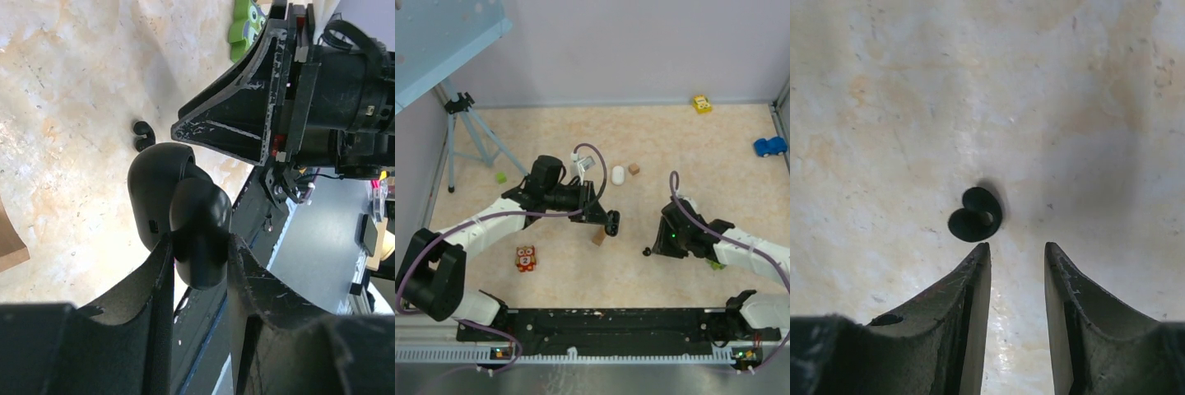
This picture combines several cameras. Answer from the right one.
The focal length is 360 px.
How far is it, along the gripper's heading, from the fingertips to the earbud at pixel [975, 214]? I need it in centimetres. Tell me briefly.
About 2.3 centimetres, forward only.

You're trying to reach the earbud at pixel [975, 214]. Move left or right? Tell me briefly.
Left, that's it.

